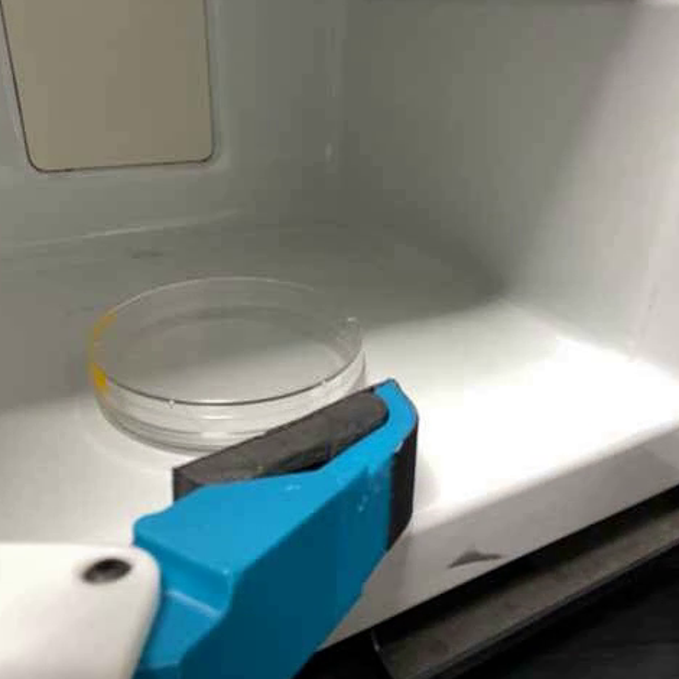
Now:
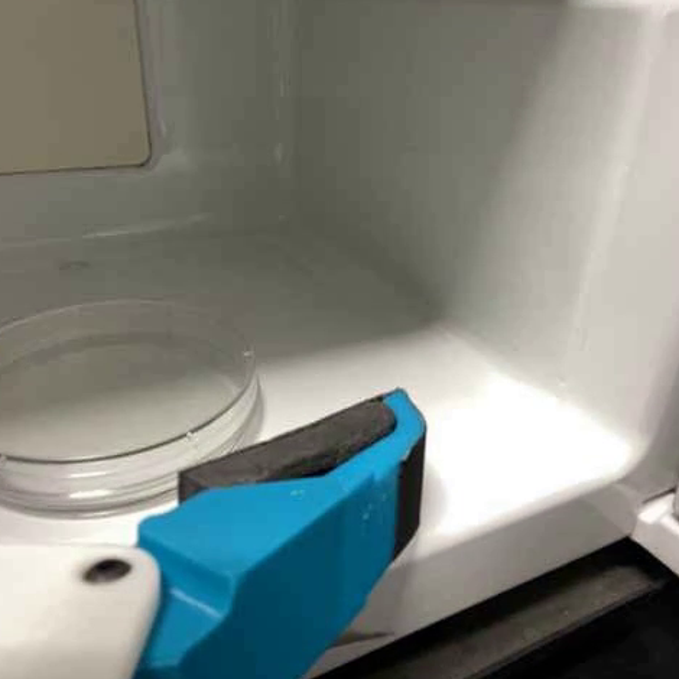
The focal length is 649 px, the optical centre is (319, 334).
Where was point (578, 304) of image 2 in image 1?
[648, 269]
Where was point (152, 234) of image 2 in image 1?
[213, 226]
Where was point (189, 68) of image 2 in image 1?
[251, 69]
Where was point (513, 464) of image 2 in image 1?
[596, 412]
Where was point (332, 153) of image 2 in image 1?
[386, 146]
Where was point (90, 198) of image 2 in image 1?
[158, 192]
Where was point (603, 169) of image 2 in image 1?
[673, 147]
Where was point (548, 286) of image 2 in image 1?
[616, 256]
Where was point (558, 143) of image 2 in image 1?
[628, 126]
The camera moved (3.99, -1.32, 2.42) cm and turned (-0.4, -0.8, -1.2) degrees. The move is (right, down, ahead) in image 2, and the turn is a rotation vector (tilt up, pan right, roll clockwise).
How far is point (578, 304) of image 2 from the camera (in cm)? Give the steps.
In image 1: (648, 269)
Lens distortion: small
Corrected for the turn = (648, 269) rotated by (0.4, 0.8, 1.2) degrees = (661, 271)
Shift in x = 661 − 578 = 83 px
Pixels from centre = 661 − 319 = 342 px
Depth = (focal length × move right − pixels from centre × move ahead) / shift = (649 × 3.99 − 342 × 2.42) / 83 = (2589.51 − 827.64) / 83 = 1761.87 / 83 = 21.2 cm
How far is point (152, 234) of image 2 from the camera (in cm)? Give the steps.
In image 1: (213, 226)
Lens distortion: small
Corrected for the turn = (213, 226) rotated by (0.4, 0.8, 1.2) degrees = (224, 219)
Shift in x = 224 − 152 = 72 px
Pixels from centre = 224 − 319 = -95 px
Depth = (focal length × move right − pixels from centre × move ahead) / shift = (649 × 3.99 − (-95) × 2.42) / 72 = (2589.51 − (-229.9)) / 72 = 2819.41 / 72 = 39.2 cm
